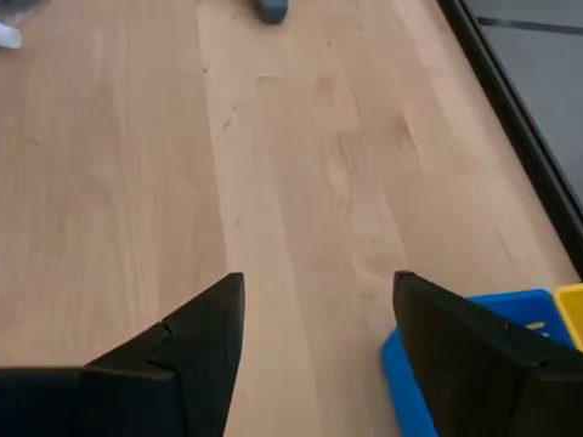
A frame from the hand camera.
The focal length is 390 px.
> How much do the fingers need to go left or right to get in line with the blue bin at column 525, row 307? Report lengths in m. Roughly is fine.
right 0.15 m
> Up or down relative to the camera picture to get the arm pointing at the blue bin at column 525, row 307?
down
